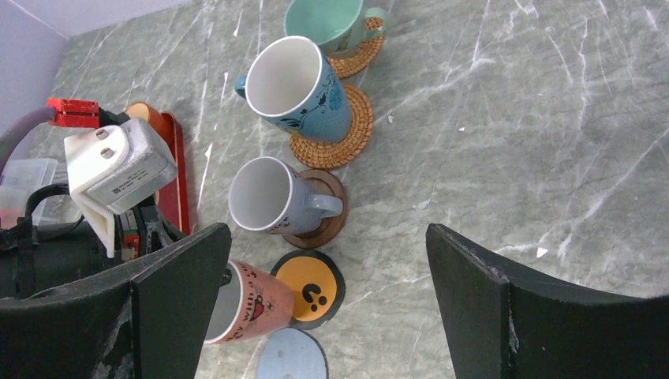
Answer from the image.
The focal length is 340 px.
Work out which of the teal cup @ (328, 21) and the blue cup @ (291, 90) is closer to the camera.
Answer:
The blue cup.
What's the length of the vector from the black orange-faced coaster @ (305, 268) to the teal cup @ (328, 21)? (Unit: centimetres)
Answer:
29.1 cm.
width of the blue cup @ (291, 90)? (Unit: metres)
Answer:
0.071 m.
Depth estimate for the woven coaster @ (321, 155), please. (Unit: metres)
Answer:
0.394 m.
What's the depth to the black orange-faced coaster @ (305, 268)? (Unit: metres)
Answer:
0.369 m.
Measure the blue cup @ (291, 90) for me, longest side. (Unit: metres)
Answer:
0.118 m.
